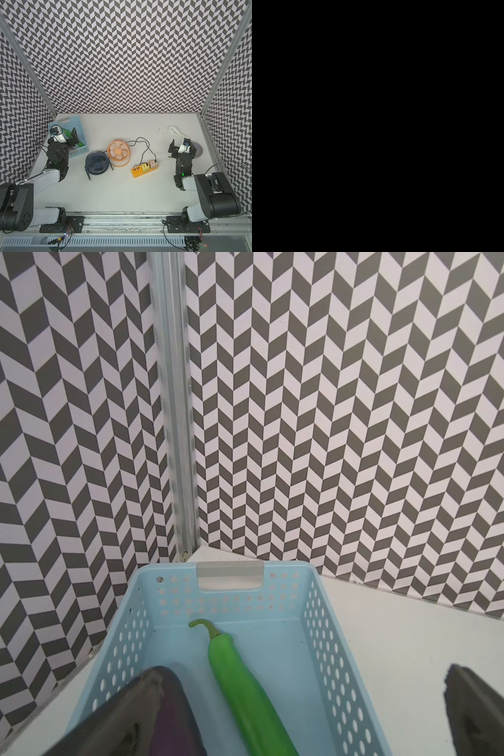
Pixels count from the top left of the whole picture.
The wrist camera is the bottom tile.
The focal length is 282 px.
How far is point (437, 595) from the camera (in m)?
0.460
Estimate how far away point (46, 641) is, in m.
0.319
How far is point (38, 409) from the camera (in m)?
0.264
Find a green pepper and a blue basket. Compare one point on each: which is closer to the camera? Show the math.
Green pepper: at (243, 679), depth ≈ 28.7 cm
Blue basket: at (243, 601), depth ≈ 37.0 cm
Compare the depths: 28.7 < 37.0
Answer: green pepper
